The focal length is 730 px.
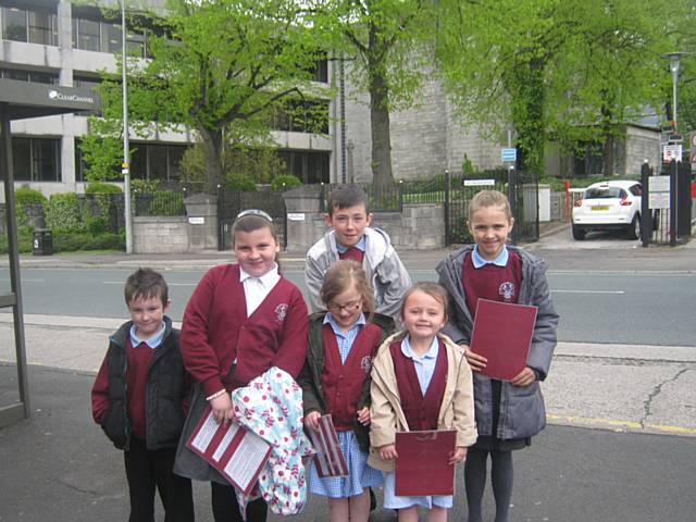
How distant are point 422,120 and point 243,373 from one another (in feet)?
144

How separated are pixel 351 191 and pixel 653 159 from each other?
51594mm

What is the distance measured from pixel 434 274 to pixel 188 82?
1539 cm

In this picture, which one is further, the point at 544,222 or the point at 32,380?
the point at 544,222

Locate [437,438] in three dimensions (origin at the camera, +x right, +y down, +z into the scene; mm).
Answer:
(385, 763, 3148)

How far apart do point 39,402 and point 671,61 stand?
73.3ft

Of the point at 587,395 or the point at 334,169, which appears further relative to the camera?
the point at 334,169

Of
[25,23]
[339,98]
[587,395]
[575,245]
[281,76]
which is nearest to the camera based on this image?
[587,395]

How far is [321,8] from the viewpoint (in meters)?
22.3

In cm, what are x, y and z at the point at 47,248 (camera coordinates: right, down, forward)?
(-1184, -49, 2888)

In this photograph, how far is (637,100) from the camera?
98.3ft

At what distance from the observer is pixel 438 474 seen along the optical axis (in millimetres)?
3199

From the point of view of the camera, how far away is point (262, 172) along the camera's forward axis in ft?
139

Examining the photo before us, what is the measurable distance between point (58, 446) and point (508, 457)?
317 centimetres

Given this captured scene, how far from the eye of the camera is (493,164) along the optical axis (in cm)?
4012

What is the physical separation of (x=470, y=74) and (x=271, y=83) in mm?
8637

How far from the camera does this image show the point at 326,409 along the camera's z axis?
333 centimetres

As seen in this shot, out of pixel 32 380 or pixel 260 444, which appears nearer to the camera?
pixel 260 444

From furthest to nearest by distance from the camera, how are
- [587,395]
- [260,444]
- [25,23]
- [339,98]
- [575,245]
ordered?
1. [339,98]
2. [25,23]
3. [575,245]
4. [587,395]
5. [260,444]

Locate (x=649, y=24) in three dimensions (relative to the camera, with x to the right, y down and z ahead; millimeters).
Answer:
(11234, -8805, 27297)

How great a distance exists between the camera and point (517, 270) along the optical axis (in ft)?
11.8

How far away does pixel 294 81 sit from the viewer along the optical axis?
29406 mm

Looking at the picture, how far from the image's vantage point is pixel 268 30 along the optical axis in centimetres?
2495
